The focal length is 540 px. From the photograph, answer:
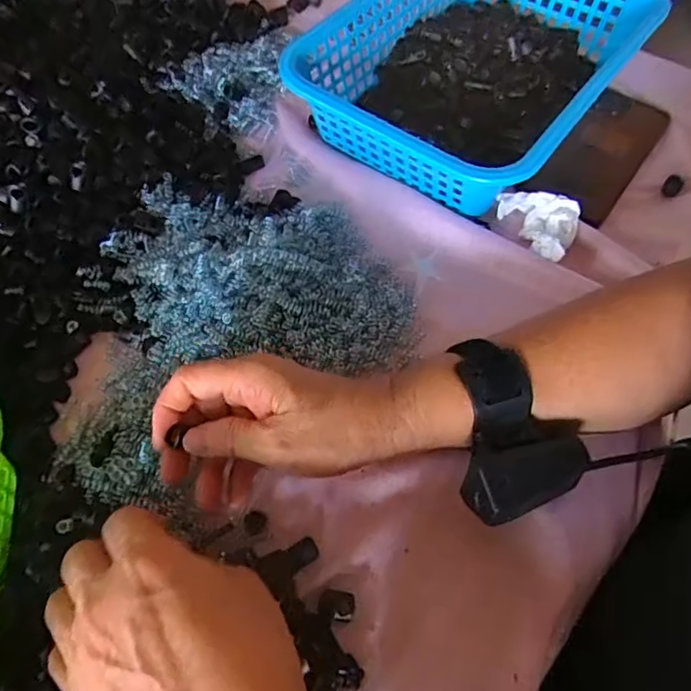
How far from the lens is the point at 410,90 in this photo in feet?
1.56

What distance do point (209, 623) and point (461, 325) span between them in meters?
0.26

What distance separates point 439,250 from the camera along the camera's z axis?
1.353ft

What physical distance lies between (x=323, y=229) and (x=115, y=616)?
287 millimetres

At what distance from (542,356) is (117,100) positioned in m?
0.37

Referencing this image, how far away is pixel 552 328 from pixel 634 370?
5.0 centimetres

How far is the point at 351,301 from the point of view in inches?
15.04

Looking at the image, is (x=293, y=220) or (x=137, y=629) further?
(x=293, y=220)

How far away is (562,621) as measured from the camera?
297mm

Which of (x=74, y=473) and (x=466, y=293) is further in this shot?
(x=466, y=293)

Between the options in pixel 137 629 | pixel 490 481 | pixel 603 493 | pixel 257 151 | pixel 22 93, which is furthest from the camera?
pixel 257 151

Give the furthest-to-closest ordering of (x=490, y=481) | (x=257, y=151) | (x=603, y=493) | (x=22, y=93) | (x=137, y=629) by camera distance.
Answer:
(x=257, y=151) > (x=22, y=93) > (x=603, y=493) > (x=490, y=481) > (x=137, y=629)

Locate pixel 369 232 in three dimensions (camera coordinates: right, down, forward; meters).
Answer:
(0.020, -0.090, 0.422)

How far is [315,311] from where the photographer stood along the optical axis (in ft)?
1.22

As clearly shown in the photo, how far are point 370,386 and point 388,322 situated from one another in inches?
3.63

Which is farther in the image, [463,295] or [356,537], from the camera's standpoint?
[463,295]

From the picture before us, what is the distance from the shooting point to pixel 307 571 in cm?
31.5

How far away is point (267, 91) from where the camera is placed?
49.4 centimetres

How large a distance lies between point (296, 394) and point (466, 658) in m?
0.16

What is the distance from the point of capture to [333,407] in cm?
28.4

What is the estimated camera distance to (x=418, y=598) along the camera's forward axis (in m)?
0.31

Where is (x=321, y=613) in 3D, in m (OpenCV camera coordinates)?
(-0.013, 0.146, 0.303)

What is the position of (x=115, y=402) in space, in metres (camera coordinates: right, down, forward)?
(-0.152, 0.037, 0.359)
